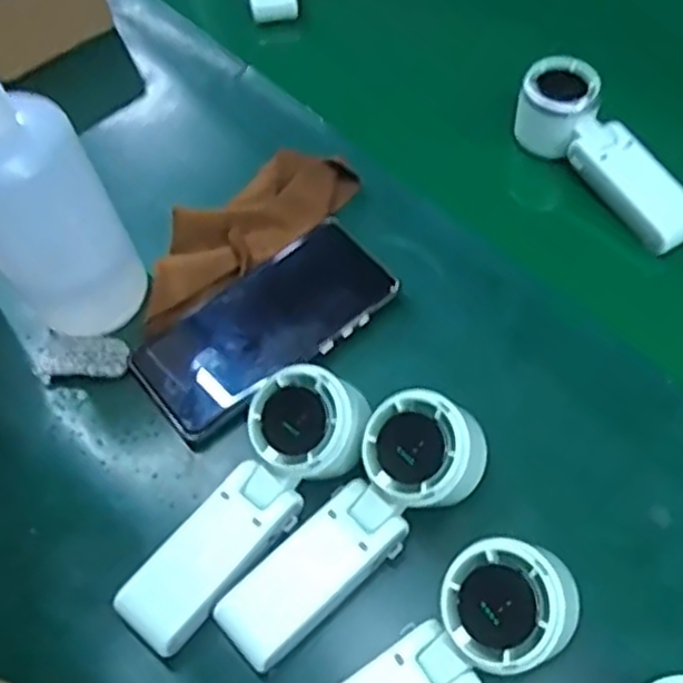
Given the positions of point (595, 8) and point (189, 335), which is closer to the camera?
point (189, 335)

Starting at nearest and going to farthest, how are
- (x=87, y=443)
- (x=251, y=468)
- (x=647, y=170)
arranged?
(x=251, y=468) < (x=87, y=443) < (x=647, y=170)

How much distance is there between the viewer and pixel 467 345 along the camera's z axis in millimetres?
482

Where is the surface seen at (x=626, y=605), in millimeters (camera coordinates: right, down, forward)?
(147, 137, 385)

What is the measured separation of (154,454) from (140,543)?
5.2cm

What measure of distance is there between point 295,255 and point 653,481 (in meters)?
0.264

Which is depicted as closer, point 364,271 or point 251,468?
point 251,468

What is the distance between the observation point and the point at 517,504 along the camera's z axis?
1.406 ft

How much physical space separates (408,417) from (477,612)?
4.05 inches

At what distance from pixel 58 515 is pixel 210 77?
376mm

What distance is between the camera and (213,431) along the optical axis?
46.6 centimetres

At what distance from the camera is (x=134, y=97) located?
2.114 feet

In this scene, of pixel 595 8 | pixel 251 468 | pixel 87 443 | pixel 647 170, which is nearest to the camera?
pixel 251 468

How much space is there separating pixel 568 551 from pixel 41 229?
1.130 ft

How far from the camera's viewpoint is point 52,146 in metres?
0.418

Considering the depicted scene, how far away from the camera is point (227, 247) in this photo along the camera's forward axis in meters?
0.529

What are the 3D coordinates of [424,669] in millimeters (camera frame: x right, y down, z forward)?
(40, 157, 364)

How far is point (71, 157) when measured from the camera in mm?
430

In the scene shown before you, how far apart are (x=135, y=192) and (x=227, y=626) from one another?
0.412 meters

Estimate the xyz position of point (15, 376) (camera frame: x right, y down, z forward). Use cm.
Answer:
(-20.2, 2.2, 50.0)

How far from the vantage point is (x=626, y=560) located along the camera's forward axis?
400 mm

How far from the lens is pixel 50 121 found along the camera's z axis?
0.418m

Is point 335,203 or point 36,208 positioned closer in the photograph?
point 36,208
